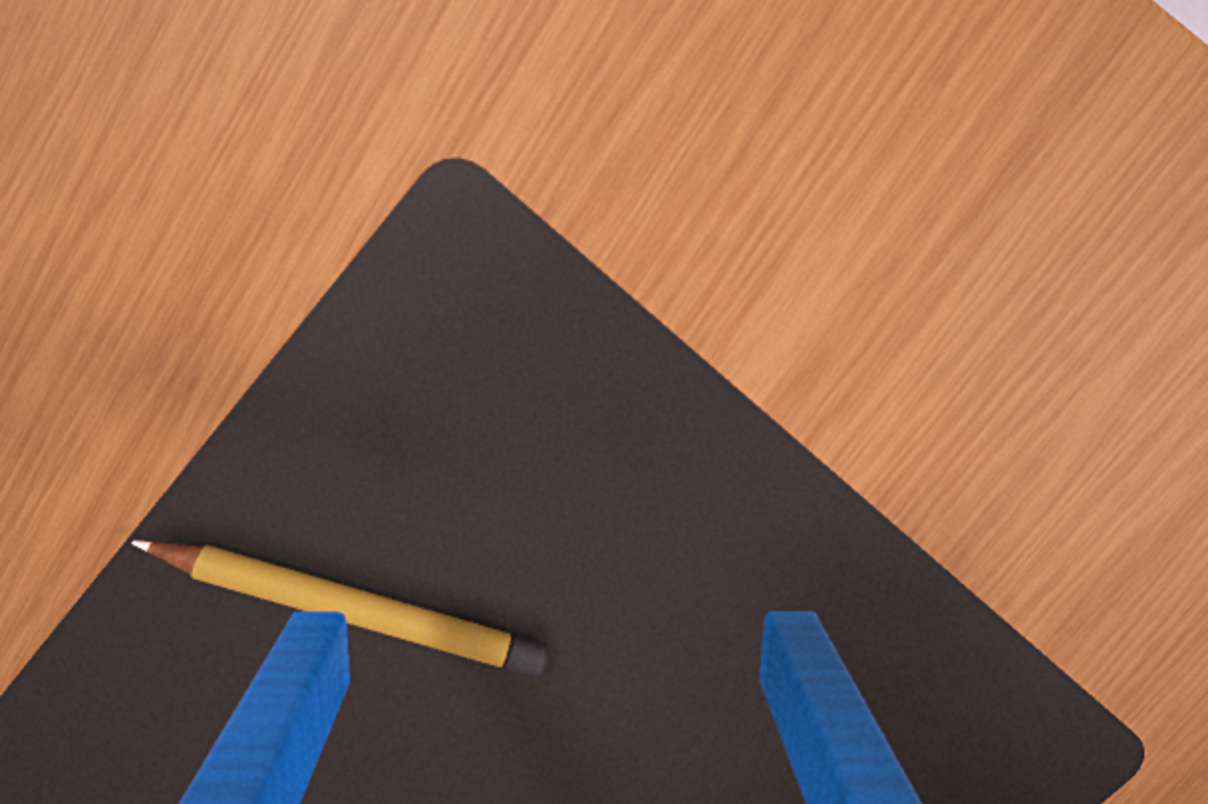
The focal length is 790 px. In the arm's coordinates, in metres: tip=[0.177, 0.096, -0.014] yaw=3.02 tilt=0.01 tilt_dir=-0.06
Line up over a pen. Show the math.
Pen: at (354, 606)
Going straight down, the gripper lands at: (561, 518)
Error right in the image: about -0.052 m
Error up in the image: about -0.021 m
Image right, in the arm's axes = (cos(yaw), sin(yaw)) = (cos(3.02), sin(3.02)) = (-0.993, 0.121)
Image up, in the arm's axes = (-sin(yaw), cos(yaw)) = (-0.121, -0.993)
Move = error right * image right + error up * image up = -0.052 * (-0.993, 0.121) + (-0.021) * (-0.121, -0.993) = (0.054, 0.015) m
Target = tip + move = (0.177, 0.096) + (0.054, 0.015) = (0.231, 0.111) m
Length of the move = sqrt(0.054^2 + 0.015^2) = 0.056 m
Lined up before moving (within 0.02 m)? 0.056 >= 0.02, so no
